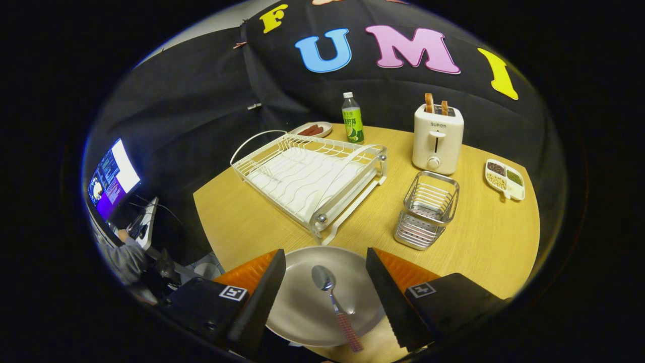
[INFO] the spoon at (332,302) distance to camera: 0.18 metres.
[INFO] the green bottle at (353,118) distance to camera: 0.46 metres.
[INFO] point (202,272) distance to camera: 0.90 metres.
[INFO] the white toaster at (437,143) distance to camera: 0.30 metres.
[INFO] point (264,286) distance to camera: 0.08 metres.
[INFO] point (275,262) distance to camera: 0.11 metres.
